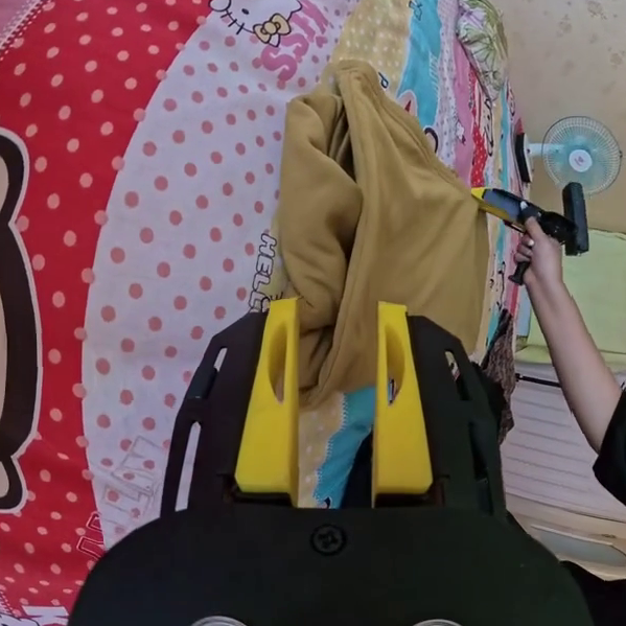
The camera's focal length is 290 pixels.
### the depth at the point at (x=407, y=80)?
It's about 261 mm away.

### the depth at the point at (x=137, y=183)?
It's about 118 mm away.

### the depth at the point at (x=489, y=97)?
It's about 528 mm away.

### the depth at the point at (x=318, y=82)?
It's about 180 mm away.

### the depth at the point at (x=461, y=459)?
It's about 63 mm away.

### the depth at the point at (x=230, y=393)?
It's about 83 mm away.

